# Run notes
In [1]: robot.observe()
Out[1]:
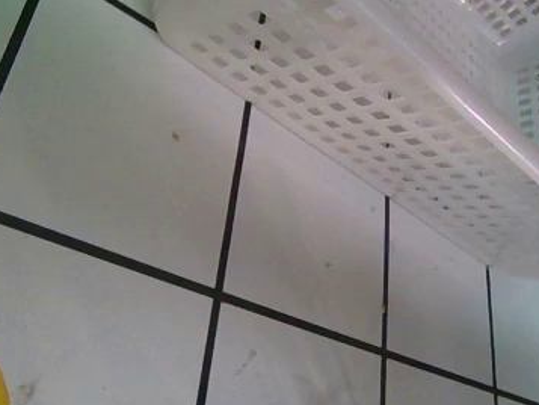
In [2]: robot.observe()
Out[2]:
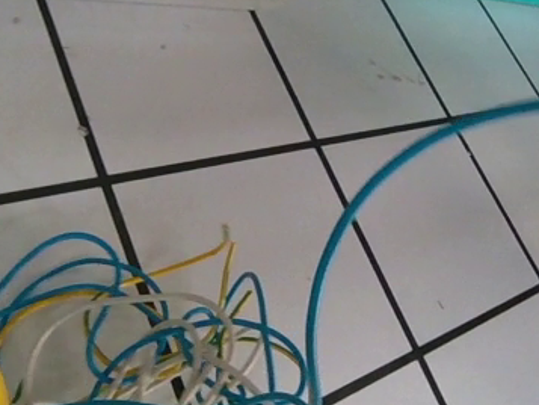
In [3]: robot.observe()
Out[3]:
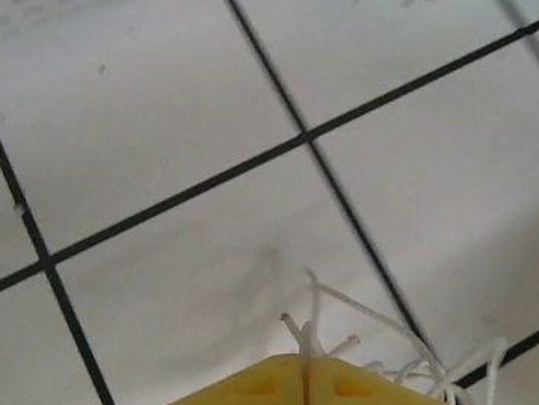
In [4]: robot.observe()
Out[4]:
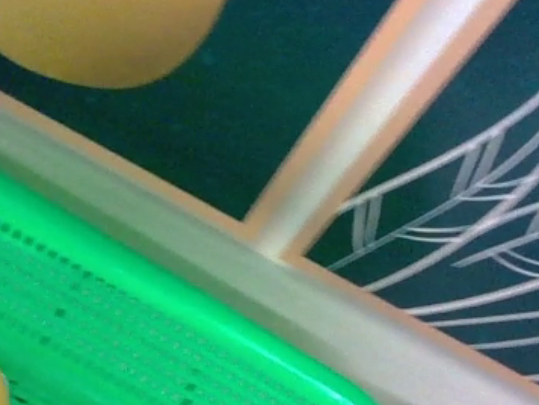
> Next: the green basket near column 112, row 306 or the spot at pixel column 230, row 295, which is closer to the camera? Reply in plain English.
The green basket near column 112, row 306, I think.
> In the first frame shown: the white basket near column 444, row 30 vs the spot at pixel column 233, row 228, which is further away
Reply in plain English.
The white basket near column 444, row 30, I'd say.
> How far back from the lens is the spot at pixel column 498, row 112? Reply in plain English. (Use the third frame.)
That's 0.223 meters.
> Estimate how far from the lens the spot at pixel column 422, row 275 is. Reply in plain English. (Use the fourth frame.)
Roughly 0.359 meters.
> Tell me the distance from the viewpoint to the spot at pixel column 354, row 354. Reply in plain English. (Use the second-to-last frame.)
The camera is 0.202 meters from the spot at pixel column 354, row 354.
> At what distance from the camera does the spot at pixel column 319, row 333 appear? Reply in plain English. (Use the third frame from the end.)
It's roughly 0.228 meters from the lens.
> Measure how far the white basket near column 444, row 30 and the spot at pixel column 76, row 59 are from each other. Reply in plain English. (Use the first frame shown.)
It's about 0.287 meters.
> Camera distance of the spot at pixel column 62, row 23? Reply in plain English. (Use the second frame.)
The spot at pixel column 62, row 23 sits about 0.235 meters away.
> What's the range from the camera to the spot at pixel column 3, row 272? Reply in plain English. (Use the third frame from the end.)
Approximately 0.185 meters.
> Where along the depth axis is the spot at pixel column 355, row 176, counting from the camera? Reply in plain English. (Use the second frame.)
Estimated at 0.273 meters.
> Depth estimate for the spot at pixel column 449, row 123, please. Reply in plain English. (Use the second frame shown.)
Roughly 0.325 meters.
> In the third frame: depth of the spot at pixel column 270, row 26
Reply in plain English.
I'd estimate 0.226 meters.
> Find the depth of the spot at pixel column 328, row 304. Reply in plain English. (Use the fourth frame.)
Close to 0.392 meters.
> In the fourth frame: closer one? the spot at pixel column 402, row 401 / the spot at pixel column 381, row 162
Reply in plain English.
The spot at pixel column 381, row 162 is nearer.
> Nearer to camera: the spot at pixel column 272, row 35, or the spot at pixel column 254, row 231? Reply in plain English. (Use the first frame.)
The spot at pixel column 272, row 35 is in front.
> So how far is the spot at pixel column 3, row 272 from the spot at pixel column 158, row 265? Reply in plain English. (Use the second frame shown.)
It's about 0.049 meters.
